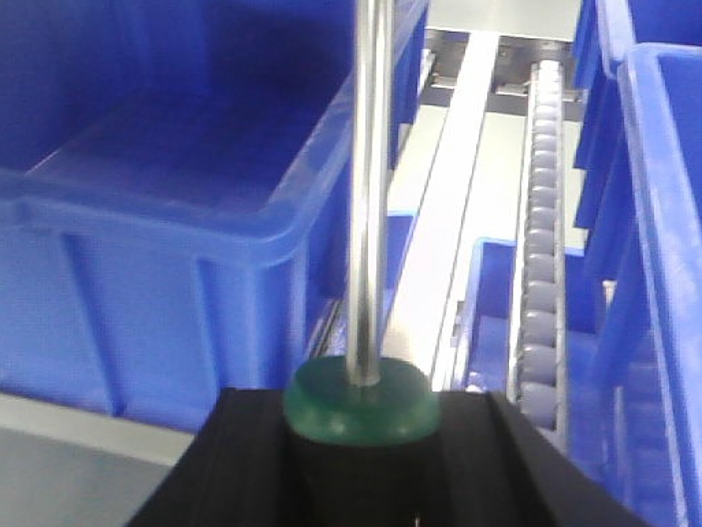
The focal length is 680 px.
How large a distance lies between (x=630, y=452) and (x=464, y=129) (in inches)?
16.51

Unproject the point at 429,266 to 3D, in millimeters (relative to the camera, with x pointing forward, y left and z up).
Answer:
(533, -62, -2)

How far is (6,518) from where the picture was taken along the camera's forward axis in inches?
14.18

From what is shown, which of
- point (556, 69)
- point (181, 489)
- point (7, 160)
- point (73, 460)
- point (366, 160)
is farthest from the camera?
point (556, 69)

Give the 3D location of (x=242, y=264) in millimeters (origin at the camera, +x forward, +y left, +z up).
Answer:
(293, 46, -1)

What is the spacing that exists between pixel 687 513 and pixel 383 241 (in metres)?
0.148

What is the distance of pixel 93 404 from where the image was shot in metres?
0.401

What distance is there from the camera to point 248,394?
0.362ft

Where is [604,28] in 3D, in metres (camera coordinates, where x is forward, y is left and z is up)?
(0.517, -0.193, 0.180)

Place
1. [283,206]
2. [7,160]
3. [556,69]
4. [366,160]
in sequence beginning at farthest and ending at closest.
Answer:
[556,69], [7,160], [283,206], [366,160]

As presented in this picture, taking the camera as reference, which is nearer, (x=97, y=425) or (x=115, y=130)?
(x=97, y=425)

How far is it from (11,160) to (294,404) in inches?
23.34

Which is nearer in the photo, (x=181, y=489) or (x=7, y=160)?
(x=181, y=489)

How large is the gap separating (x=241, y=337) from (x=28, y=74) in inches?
16.11

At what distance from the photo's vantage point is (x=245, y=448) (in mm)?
95

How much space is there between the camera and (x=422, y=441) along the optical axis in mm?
98

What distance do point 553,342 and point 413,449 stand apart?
0.414 metres

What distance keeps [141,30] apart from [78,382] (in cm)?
47.7

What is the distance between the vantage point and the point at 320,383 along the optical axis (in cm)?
10.6

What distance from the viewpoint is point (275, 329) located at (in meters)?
0.348

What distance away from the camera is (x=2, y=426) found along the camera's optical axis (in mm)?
406

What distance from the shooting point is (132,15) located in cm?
72.8
